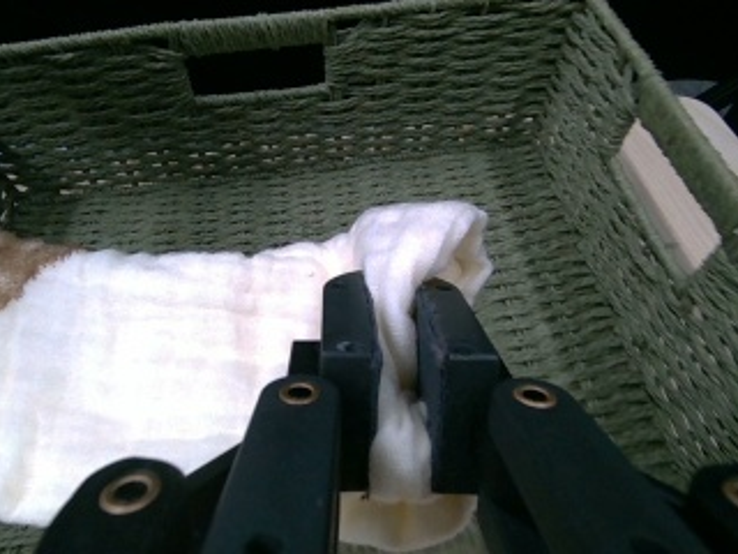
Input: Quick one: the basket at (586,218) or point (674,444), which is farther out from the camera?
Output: The basket at (586,218).
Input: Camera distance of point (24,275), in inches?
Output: Around 3.8 inches.
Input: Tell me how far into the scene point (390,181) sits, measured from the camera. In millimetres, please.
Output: Around 355 millimetres.
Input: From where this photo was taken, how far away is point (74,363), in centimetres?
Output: Around 9.1 centimetres.
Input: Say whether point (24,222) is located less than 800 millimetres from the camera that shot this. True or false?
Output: True.
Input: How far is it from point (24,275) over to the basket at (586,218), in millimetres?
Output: Around 291 millimetres.
